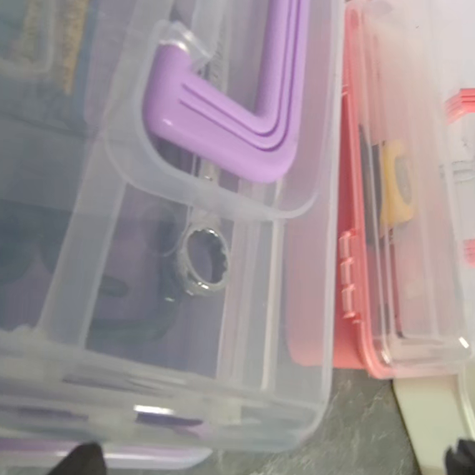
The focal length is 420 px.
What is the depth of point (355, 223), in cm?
27.2
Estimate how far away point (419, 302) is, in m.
0.256
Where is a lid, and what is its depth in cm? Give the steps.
Location: (422, 294)
Edges: (424, 374), (433, 6)
Size in pixels = sqrt((433 - 424)**2 + (374 - 6)**2) = 368 px
True size ~ 23.7 cm
Distance = focal length * true size / size in pixels = 420 * 23.7 / 368 = 27.0 cm
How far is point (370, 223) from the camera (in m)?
0.273
